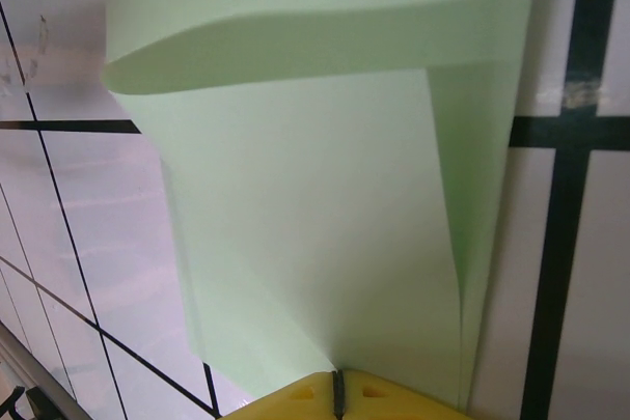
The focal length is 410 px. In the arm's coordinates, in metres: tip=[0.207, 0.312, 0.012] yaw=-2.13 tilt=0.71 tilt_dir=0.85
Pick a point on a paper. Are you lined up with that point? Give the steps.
Paper: pixel (312, 251)
Going straight down, the gripper lands at: (346, 390)
Gap right in the image ≈ -0.008 m
Gap up in the image ≈ 0.033 m
Image right, in the arm's axes = (cos(yaw), sin(yaw)) = (cos(-2.13), sin(-2.13)) = (-0.531, -0.848)
Image up, in the arm's axes = (-sin(yaw), cos(yaw)) = (0.848, -0.531)
Move = gap right × image right + gap up × image up = -0.008 × (-0.531, -0.848) + 0.033 × (0.848, -0.531) = (0.032, -0.011) m
Goal = tip + move = (0.207, 0.312) + (0.032, -0.011) = (0.239, 0.301) m
Length of the move = √(0.032² + (-0.011)²) = 0.034 m
Lined up (within 0.02 m)? 0.034 ≥ 0.02, so no
